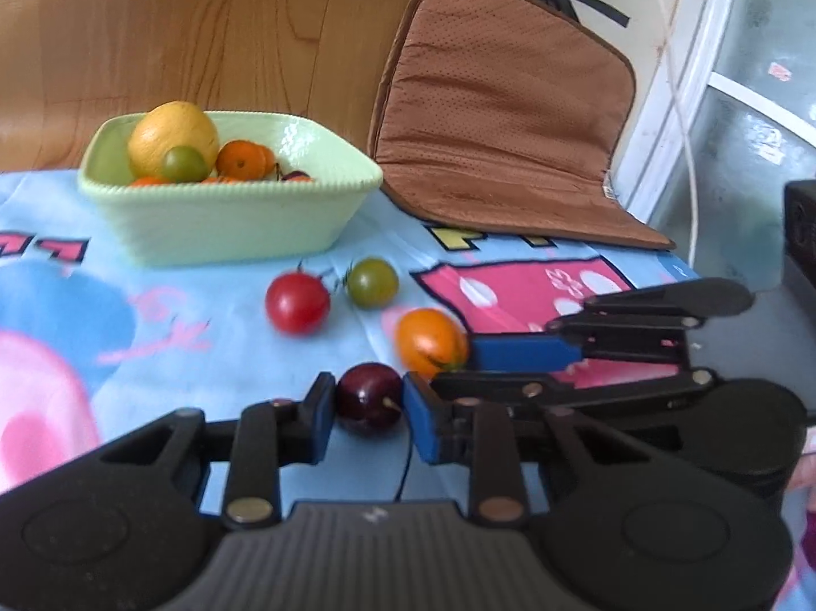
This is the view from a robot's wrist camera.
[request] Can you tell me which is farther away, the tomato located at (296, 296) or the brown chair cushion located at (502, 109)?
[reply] I'd go with the brown chair cushion.
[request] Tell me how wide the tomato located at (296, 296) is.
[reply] 2.8 cm, roughly.
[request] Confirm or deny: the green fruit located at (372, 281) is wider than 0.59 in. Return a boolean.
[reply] True
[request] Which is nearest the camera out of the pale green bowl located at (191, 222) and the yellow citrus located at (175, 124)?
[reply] It looks like the pale green bowl is nearer.
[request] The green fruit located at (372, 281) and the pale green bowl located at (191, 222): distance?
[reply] The distance is about 9.3 cm.
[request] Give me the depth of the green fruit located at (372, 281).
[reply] Close to 20.8 cm.
